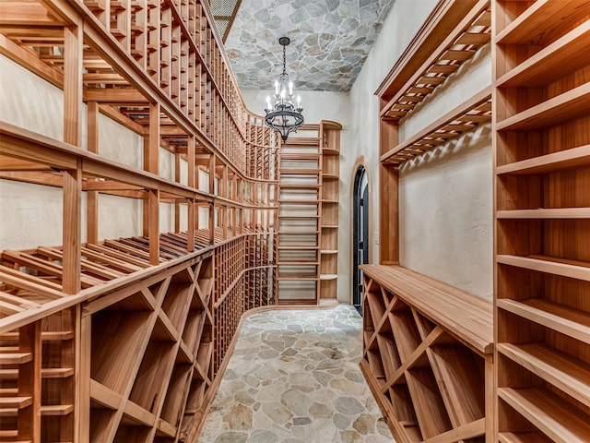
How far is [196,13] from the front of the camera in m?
1.83

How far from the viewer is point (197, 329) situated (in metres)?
1.95

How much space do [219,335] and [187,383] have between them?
0.81 m

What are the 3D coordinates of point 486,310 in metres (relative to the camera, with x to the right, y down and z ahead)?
(0.98, 0.46, 1.43)

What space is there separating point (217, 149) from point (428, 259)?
1.93 m

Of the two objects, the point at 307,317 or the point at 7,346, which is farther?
the point at 307,317

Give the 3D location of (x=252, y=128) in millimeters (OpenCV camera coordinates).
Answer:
(-717, -1550, 4656)

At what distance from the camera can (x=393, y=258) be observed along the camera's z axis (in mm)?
2824

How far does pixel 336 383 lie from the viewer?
96.1 inches

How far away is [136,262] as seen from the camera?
124 centimetres

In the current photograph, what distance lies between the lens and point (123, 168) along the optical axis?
99 centimetres

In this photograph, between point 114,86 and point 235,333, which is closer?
point 114,86

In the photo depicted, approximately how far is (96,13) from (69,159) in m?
0.52

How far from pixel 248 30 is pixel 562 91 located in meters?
3.34

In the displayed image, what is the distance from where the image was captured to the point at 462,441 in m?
1.24

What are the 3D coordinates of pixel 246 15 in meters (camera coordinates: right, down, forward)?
(-0.54, -2.28, 3.08)

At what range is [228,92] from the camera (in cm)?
284

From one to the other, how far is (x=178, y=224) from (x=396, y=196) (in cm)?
211

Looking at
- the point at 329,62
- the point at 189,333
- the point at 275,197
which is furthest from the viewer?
the point at 275,197

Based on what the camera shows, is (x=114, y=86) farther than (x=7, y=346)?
Yes

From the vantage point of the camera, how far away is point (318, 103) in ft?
16.4

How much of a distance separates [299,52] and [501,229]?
11.9 ft

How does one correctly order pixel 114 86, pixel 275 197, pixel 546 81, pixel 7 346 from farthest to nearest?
pixel 275 197, pixel 114 86, pixel 546 81, pixel 7 346
